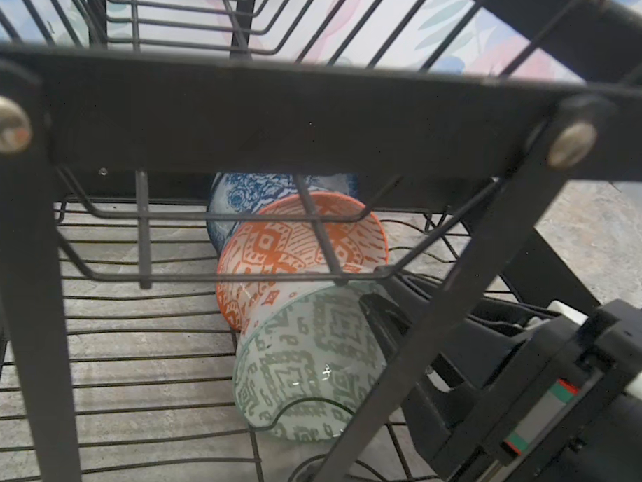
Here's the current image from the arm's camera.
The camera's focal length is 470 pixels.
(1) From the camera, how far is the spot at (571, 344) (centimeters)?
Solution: Roughly 17.2 centimeters.
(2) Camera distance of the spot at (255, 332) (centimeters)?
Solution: Roughly 28.7 centimeters from the viewpoint.
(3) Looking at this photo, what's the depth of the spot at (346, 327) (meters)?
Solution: It's about 0.317 meters away.
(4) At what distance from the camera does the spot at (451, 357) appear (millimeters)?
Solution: I'd say 194 millimeters.
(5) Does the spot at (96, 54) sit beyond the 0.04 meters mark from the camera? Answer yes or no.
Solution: Yes.
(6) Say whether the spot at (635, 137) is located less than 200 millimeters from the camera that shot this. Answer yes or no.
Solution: Yes.
